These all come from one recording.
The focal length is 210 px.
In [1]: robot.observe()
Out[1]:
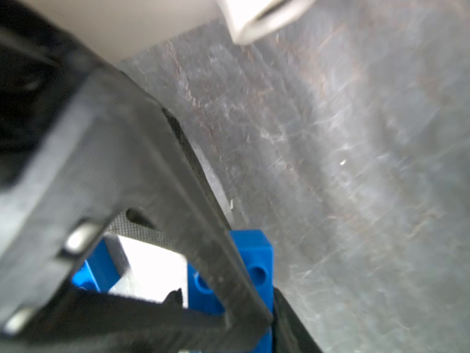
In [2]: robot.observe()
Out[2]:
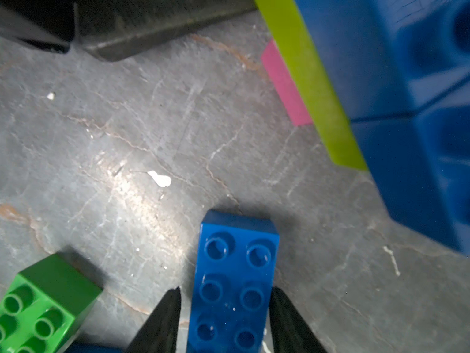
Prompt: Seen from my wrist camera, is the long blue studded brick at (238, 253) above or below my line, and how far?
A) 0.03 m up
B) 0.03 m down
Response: A) 0.03 m up

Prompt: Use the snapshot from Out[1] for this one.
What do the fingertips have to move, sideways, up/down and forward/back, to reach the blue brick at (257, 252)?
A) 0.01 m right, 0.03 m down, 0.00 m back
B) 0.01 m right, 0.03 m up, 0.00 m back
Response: B) 0.01 m right, 0.03 m up, 0.00 m back

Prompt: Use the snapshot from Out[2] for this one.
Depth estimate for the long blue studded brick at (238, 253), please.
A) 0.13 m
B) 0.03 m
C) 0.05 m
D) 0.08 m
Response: D) 0.08 m

